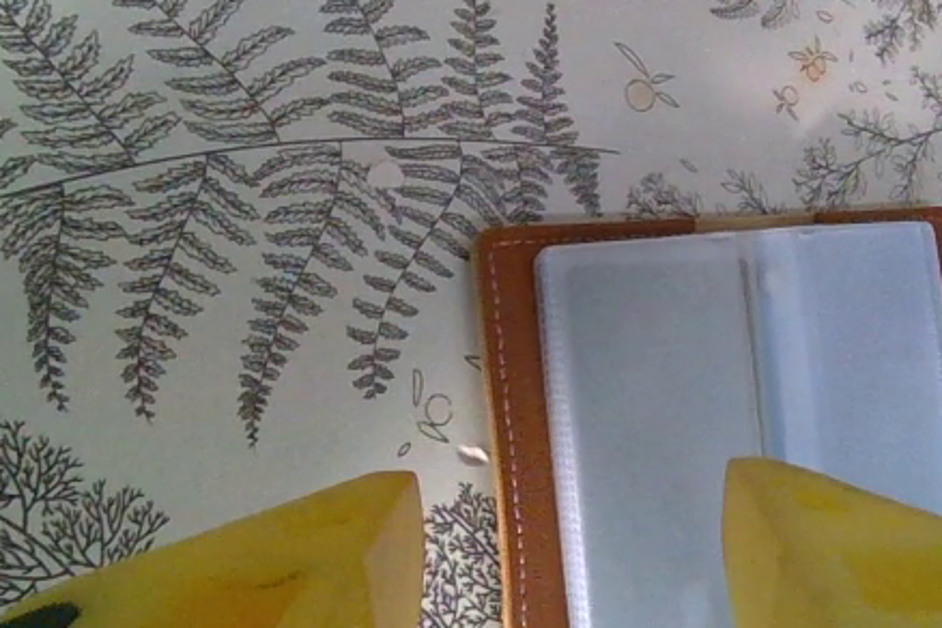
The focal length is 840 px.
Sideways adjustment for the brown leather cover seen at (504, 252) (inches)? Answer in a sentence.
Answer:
The horizontal offset in the image from the tool tip to the brown leather cover seen at (504, 252) is 0.5in to the left.
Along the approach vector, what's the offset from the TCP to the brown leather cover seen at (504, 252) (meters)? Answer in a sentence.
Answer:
The forward offset of the brown leather cover seen at (504, 252) from the gripper's fingertips along the gripper's pointing direction is 0.079m.
